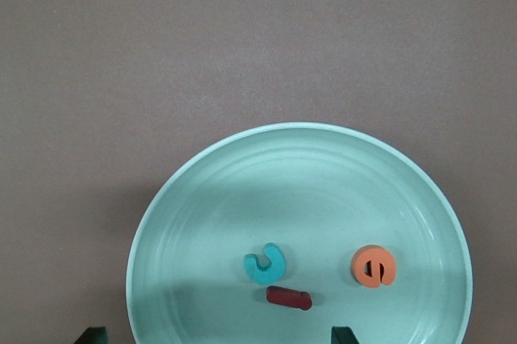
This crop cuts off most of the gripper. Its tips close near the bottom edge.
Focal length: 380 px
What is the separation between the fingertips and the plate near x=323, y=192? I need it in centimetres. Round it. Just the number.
11

